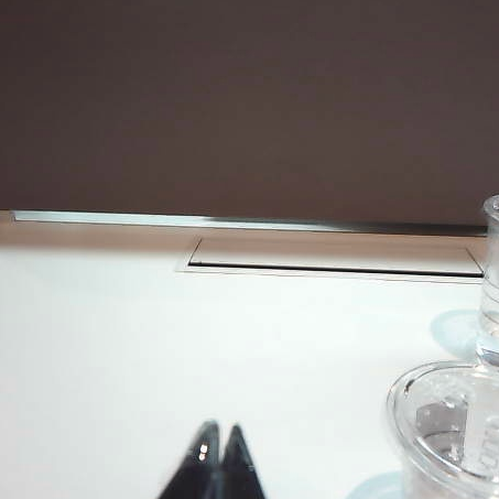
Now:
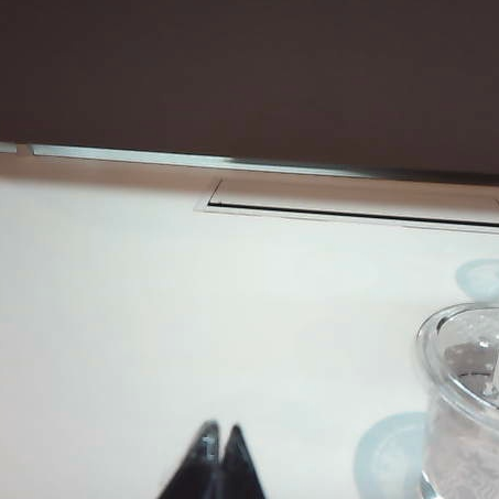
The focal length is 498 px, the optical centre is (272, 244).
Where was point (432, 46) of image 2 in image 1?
[396, 109]
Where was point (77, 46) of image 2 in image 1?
[59, 117]
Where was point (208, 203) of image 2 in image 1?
[189, 263]
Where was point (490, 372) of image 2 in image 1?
[458, 432]
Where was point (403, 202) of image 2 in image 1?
[379, 254]
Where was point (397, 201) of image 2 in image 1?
[372, 254]
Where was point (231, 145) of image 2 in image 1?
[212, 206]
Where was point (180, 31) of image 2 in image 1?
[158, 101]
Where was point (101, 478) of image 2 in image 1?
out of view
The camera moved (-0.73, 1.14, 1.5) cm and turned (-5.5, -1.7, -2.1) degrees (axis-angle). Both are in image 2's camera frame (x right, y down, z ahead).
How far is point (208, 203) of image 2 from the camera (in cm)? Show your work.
Match in image 1: (189, 263)
Lens distortion: small
With the camera's turn undone = (189, 263) rotated by (5.5, 1.7, 2.1) degrees = (204, 212)
Shift in y = 212 - 203 = 9 px, too small to triangulate
Depth ~ 65.4 cm
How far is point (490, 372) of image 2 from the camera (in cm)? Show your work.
Match in image 1: (458, 432)
Lens distortion: small
With the camera's turn undone = (458, 432) rotated by (5.5, 1.7, 2.1) degrees = (463, 388)
Shift in x = 463 - 490 = -27 px
Pixels from centre = 463 - 272 = 191 px
Depth = (focal length * move right - pixels from centre * move ahead) / shift = (498 * (-0.73) - 191 * 1.5) / (-27) = (-363.54 - 286.5) / (-27) = -650.04 / (-27) = 24.1 cm
